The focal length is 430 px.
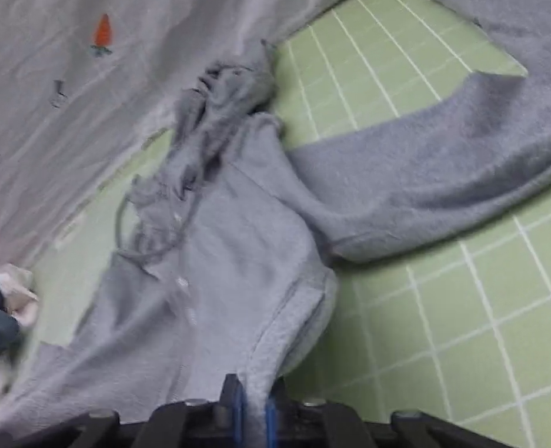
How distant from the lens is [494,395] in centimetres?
18.4

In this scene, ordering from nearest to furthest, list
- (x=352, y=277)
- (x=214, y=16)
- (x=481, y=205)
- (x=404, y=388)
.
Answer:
(x=404, y=388)
(x=481, y=205)
(x=352, y=277)
(x=214, y=16)

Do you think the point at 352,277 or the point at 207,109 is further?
the point at 207,109

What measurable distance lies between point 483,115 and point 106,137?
0.628 meters

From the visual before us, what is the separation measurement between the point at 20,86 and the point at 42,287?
351mm

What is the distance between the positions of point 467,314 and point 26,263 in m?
0.862

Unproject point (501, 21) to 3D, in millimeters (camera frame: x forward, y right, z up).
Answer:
(313, 194, 180)

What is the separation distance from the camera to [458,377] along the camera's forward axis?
0.201m

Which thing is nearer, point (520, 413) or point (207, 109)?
point (520, 413)

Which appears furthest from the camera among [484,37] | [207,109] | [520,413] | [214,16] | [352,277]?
[214,16]

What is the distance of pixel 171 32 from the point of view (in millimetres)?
597

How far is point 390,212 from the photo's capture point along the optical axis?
0.267m

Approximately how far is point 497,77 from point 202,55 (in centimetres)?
47.2

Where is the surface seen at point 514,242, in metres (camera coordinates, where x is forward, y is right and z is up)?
(0.223, 0.136, -0.007)

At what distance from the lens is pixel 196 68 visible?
2.118 feet

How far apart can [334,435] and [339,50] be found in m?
0.468

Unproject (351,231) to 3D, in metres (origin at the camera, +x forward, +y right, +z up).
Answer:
(0.277, 0.048, -0.004)

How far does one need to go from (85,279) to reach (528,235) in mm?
536

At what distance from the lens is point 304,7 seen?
0.564 m

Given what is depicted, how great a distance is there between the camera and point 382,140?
31.8cm

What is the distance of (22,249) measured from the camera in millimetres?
800

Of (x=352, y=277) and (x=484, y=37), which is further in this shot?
(x=484, y=37)

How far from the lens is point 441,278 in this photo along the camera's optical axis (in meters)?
0.242
